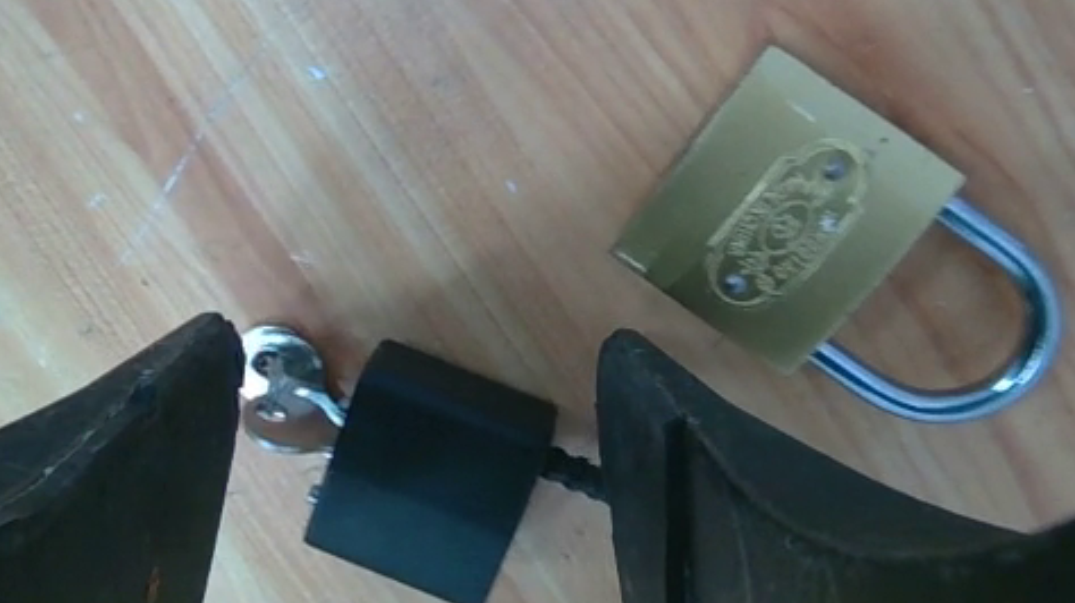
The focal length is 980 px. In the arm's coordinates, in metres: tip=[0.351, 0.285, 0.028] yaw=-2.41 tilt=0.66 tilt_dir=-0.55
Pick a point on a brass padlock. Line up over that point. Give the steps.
Brass padlock: at (799, 196)
Where the gripper would land: (432, 316)
Offset right in the image ~ 0.055 m
Offset up in the image ~ 0.023 m
Image right, in the arm's axes = (cos(yaw), sin(yaw)) = (cos(-2.41), sin(-2.41)) = (-0.744, -0.668)
Image up, in the arm's axes = (-sin(yaw), cos(yaw)) = (0.668, -0.744)
Move = offset right * image right + offset up * image up = 0.055 * (-0.744, -0.668) + 0.023 * (0.668, -0.744) = (-0.026, -0.054) m
New position = tip + move = (0.351, 0.285) + (-0.026, -0.054) = (0.325, 0.231) m
Distance to move = sqrt((-0.026)**2 + (-0.054)**2) = 0.060 m
Lined up before moving (within 0.02 m)? 0.060 >= 0.02, so no
